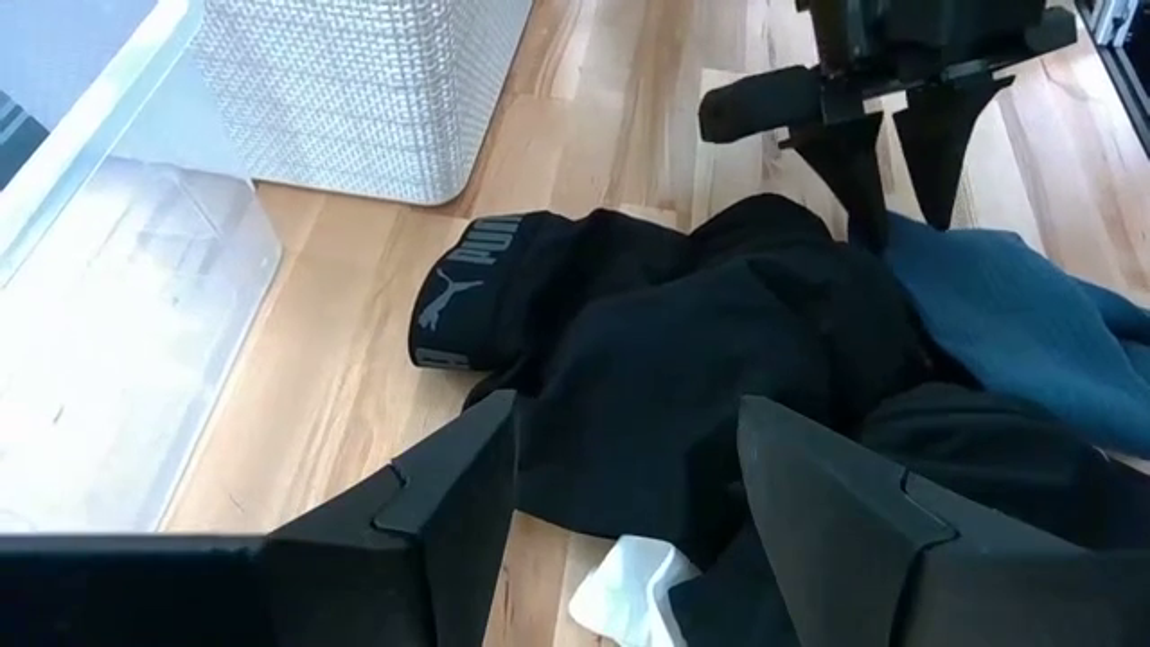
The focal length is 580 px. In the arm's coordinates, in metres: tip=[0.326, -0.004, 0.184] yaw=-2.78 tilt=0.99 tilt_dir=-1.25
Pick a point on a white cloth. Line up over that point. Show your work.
White cloth: at (620, 602)
Where the gripper would land: (582, 612)
Error right in the picture ~ 0.014 m
Error up in the picture ~ 0.001 m
Picture right, in the arm's axes = (cos(yaw), sin(yaw)) = (cos(-2.78), sin(-2.78)) = (-0.935, -0.354)
Picture up, in the arm's axes = (-sin(yaw), cos(yaw)) = (0.354, -0.935)
Move = error right * picture right + error up * picture up = 0.014 * (-0.935, -0.354) + 0.001 * (0.354, -0.935) = (-0.013, -0.006) m
Target = tip + move = (0.326, -0.004) + (-0.013, -0.006) = (0.313, -0.010) m
Distance to move = sqrt((-0.013)**2 + (-0.006)**2) = 0.014 m
Lined up before moving (within 0.02 m)? 0.014 < 0.02, so yes
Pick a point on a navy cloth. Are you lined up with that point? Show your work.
Navy cloth: at (1048, 338)
Where the gripper would land: (582, 612)
Error right in the picture ~ 0.217 m
Error up in the picture ~ 0.108 m
Picture right, in the arm's axes = (cos(yaw), sin(yaw)) = (cos(-2.78), sin(-2.78)) = (-0.935, -0.354)
Picture up, in the arm's axes = (-sin(yaw), cos(yaw)) = (0.354, -0.935)
Move = error right * picture right + error up * picture up = 0.217 * (-0.935, -0.354) + 0.108 * (0.354, -0.935) = (-0.165, -0.178) m
Target = tip + move = (0.326, -0.004) + (-0.165, -0.178) = (0.161, -0.182) m
Distance to move = sqrt((-0.165)**2 + (-0.178)**2) = 0.243 m
Lined up (within 0.02 m)? 0.243 >= 0.02, so no
